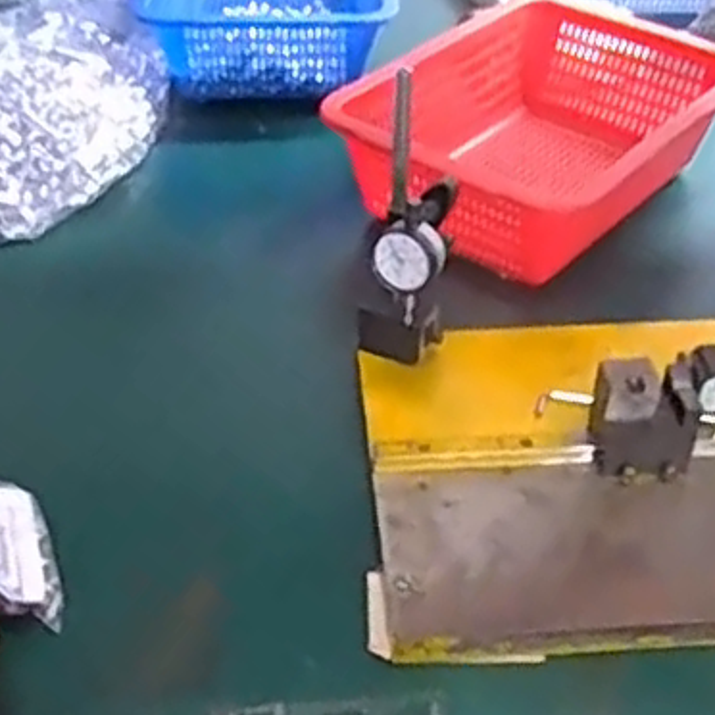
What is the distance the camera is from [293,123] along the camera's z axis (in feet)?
3.50

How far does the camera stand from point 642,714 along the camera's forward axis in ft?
1.81

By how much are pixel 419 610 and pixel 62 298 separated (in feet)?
1.63

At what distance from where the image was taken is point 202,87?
42.00 inches

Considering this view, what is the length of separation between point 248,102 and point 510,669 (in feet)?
2.24

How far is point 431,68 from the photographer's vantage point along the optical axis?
38.77 inches

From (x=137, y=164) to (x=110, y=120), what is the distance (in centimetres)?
4.4

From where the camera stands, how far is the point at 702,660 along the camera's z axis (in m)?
0.57

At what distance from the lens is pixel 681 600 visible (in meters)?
0.59

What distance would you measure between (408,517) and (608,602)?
4.67 inches

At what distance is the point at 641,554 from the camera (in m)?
0.61

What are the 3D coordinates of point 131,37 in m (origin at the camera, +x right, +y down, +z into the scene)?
(-0.219, -0.311, 1.094)

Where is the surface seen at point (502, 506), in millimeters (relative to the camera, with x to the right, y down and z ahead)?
(83, 85, 635)

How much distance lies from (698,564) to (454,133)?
0.52 metres

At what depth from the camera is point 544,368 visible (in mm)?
747

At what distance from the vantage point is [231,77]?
1060mm

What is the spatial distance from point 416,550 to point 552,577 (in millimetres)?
75

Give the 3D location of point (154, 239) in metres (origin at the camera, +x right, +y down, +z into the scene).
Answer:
(-0.177, -0.103, 0.979)
